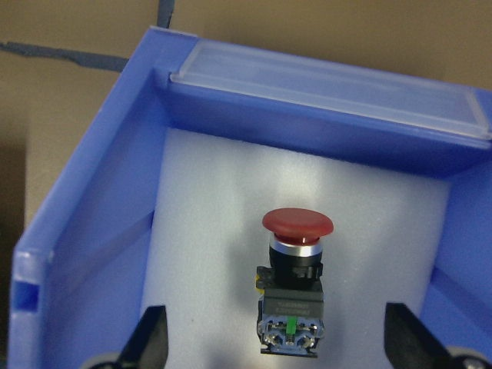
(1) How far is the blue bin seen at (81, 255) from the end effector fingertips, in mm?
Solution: 85 mm
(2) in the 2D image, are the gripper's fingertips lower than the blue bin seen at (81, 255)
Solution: Yes
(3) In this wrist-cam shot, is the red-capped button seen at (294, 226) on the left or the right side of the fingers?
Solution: Right
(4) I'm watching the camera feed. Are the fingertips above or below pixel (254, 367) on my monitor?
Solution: Above
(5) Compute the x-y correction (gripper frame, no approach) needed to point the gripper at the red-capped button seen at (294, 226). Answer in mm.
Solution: Right: 13 mm and up: 33 mm
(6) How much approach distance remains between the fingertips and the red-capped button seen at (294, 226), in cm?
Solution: 3.0 cm
